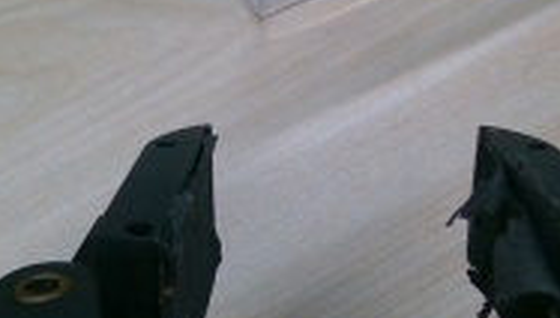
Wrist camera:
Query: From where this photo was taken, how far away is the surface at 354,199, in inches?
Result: 5.8 in
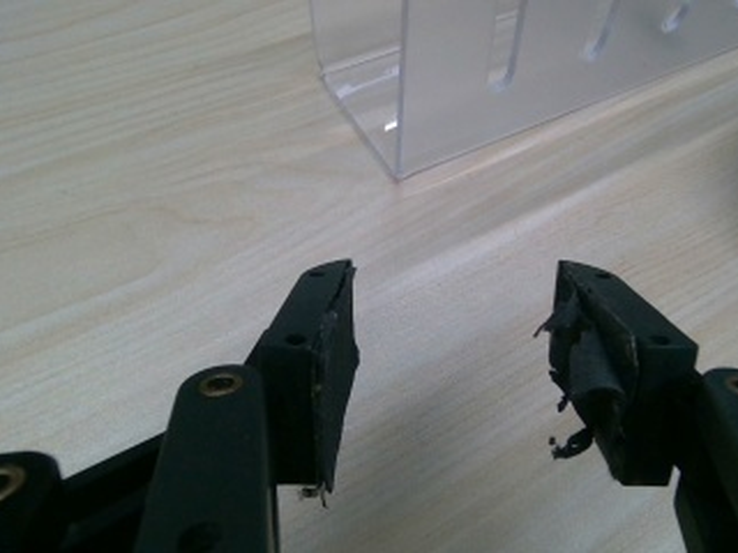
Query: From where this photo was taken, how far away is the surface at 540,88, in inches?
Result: 6.7 in
